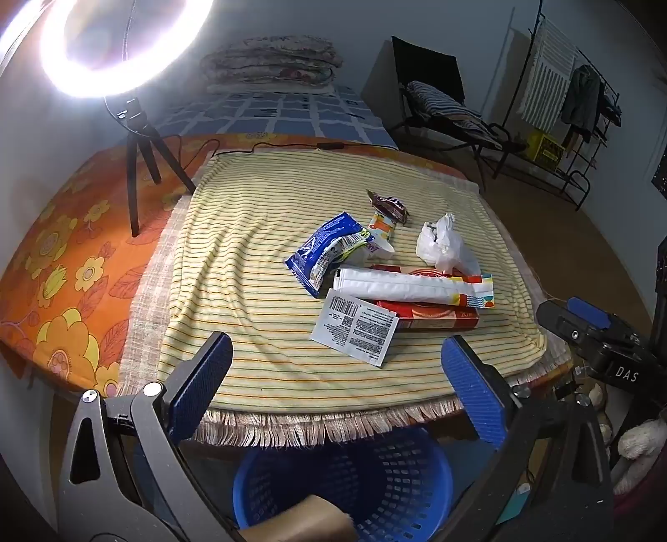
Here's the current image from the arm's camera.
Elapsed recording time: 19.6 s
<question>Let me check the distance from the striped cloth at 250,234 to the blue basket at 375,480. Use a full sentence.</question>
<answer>A straight line from the striped cloth at 250,234 to the blue basket at 375,480 would be 463 millimetres long.</answer>
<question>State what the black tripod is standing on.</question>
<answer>The tripod is standing on the orange floral cloth.</answer>
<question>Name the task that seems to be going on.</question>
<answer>Clearing wrappers into a basket</answer>
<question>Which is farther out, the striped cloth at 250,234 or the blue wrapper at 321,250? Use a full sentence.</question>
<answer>Of the striped cloth at 250,234 and the blue wrapper at 321,250, the one sitting further away is the striped cloth.</answer>
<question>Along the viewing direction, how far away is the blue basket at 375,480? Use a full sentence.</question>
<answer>Measured from the camera, the blue basket at 375,480 is 332 millimetres away.</answer>
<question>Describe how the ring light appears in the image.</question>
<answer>The ring light is overexposed and glows bright white at the upper left.</answer>
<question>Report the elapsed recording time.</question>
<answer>19.6 s</answer>
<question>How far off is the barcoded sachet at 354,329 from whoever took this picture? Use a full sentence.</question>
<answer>The distance between the lens and the barcoded sachet at 354,329 is 255 millimetres.</answer>
